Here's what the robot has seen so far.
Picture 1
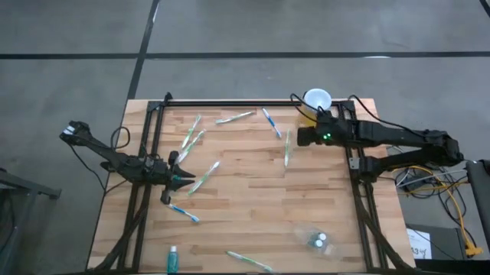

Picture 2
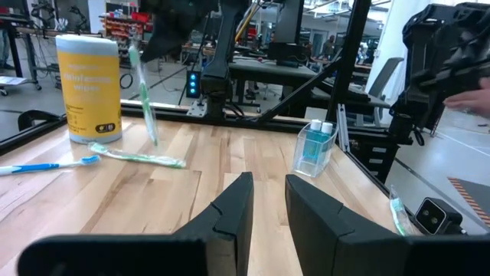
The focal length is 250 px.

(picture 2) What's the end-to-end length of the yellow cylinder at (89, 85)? 18.5 centimetres.
